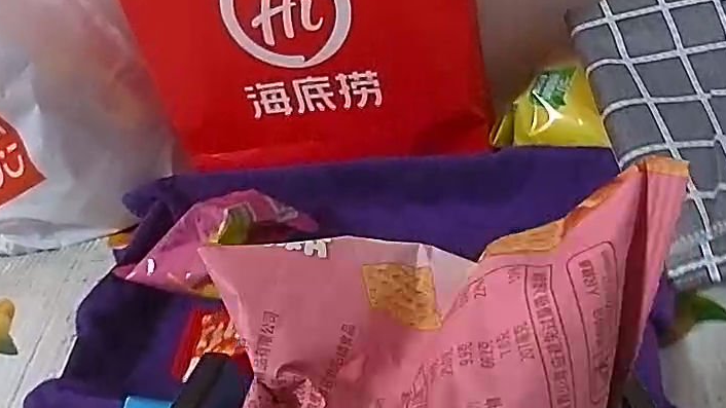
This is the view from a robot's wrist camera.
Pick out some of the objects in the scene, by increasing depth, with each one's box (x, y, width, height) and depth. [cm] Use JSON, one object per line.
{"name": "small pink candy packet", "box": [113, 190, 204, 108], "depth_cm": 37.0}
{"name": "yellow snack packet", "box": [491, 55, 119, 92], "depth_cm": 42.9}

